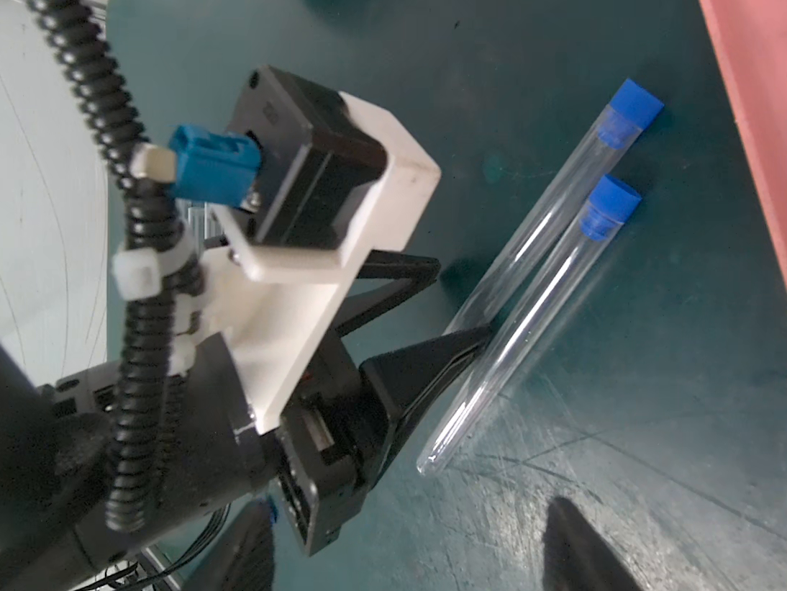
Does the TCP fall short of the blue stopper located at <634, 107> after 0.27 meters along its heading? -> No.
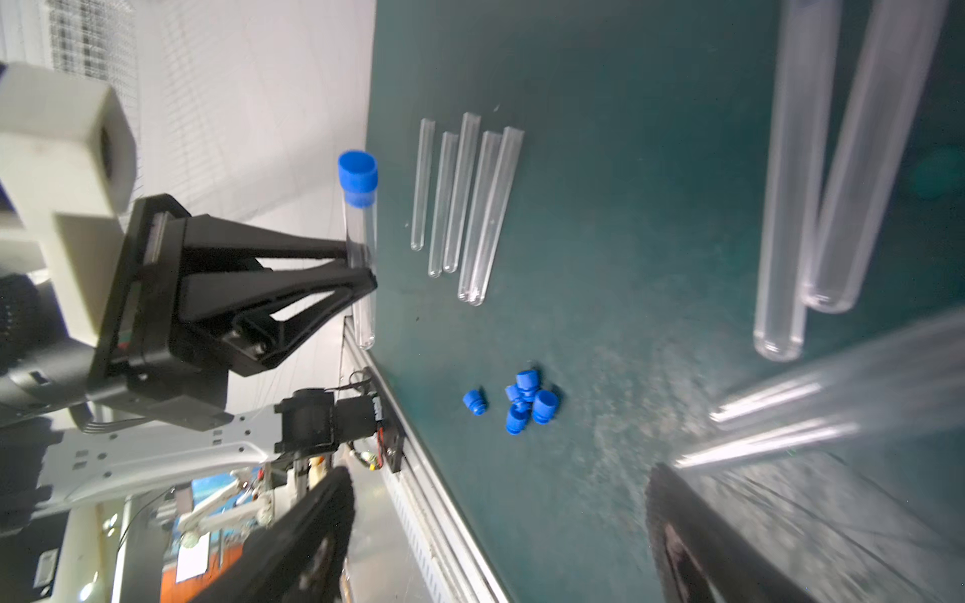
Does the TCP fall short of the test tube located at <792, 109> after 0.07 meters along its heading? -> Yes.
